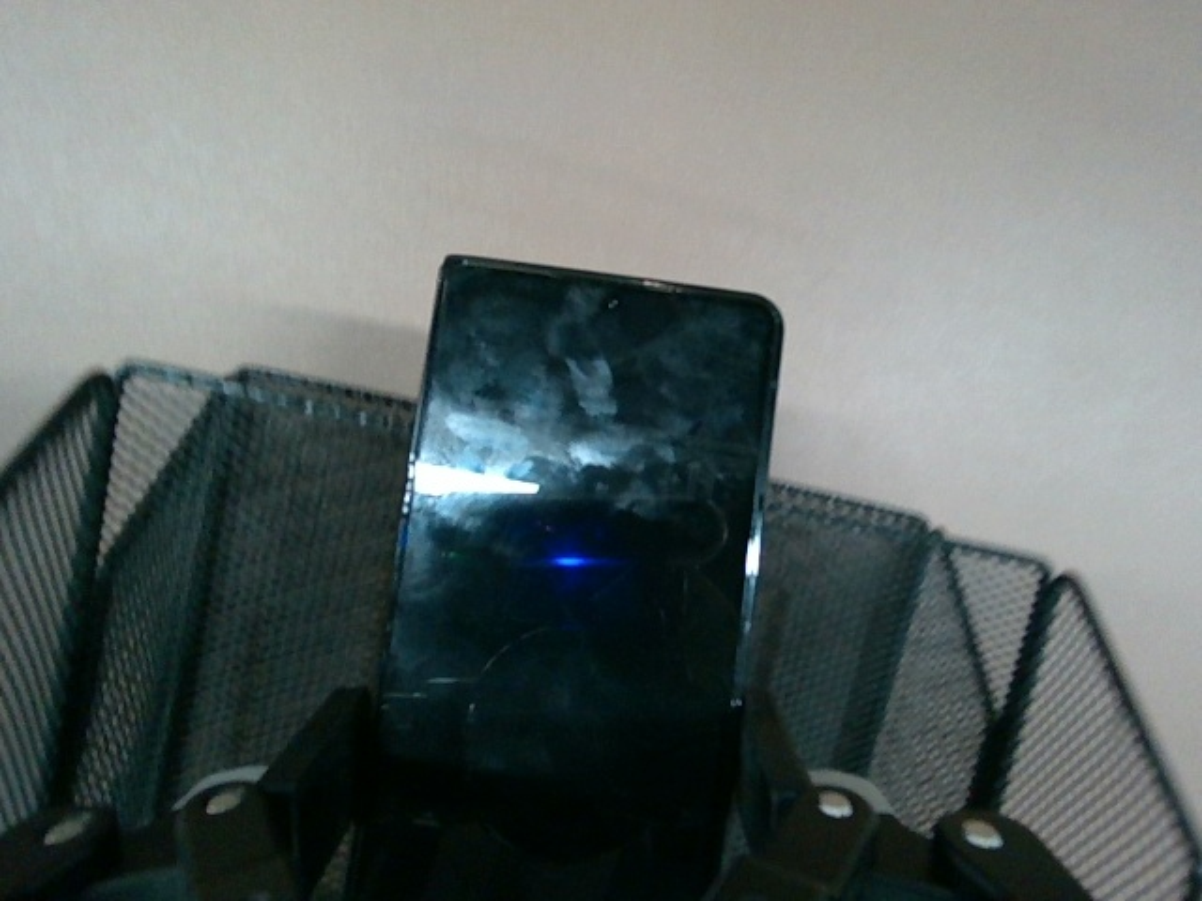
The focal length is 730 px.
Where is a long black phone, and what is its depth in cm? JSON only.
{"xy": [577, 549], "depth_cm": 14.0}
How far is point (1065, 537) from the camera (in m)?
0.28
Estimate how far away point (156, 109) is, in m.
0.22
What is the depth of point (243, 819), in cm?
10.6
